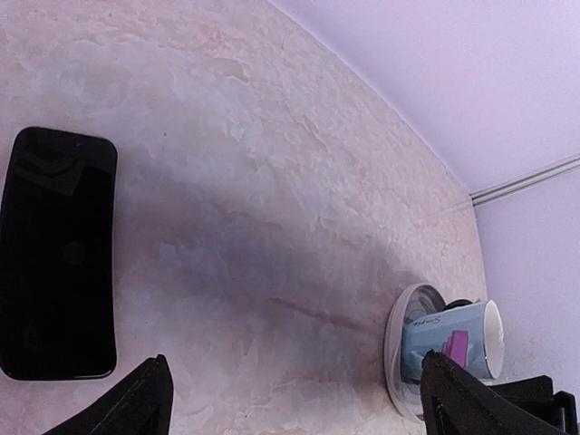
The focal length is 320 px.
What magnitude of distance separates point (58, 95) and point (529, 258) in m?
0.992

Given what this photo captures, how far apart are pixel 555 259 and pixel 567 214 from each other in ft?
0.432

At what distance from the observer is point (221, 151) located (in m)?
0.260

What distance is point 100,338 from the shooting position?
15.0 cm

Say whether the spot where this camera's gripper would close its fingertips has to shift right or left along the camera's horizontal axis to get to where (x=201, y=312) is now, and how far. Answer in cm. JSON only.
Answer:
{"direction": "left", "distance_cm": 6.2}

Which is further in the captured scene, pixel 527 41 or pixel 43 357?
pixel 527 41

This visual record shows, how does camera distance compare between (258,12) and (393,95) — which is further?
(393,95)

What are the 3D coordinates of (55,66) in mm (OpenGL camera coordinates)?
(-172, 111, -171)

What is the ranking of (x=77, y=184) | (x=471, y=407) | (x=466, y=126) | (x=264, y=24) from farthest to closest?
(x=466, y=126) → (x=264, y=24) → (x=77, y=184) → (x=471, y=407)

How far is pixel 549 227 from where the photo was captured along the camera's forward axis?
2.234 ft

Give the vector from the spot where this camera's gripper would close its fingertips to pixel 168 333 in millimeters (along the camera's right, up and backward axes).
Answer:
(-79, -23, -90)

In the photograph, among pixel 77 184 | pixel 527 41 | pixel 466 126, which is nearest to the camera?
pixel 77 184

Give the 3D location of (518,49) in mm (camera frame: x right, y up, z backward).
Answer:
(420, 311, -427)

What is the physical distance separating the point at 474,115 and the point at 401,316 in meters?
0.511

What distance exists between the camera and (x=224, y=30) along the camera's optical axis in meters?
0.308

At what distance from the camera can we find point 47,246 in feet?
0.467

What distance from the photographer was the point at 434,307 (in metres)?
0.392

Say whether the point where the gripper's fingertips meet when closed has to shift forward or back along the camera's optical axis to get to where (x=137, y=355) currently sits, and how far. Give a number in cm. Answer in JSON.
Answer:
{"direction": "forward", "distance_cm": 7.2}

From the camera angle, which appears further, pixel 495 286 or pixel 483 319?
pixel 495 286

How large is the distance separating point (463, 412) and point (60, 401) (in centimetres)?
19.0

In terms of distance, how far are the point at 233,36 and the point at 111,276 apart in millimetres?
283

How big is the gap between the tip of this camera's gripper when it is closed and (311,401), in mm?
183

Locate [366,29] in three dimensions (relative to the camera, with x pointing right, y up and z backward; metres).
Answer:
(0.126, 0.314, -0.460)

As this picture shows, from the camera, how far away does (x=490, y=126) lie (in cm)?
61.5

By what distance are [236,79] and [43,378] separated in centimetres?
29.8

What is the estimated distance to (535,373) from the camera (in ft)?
1.886

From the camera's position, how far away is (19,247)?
0.130m
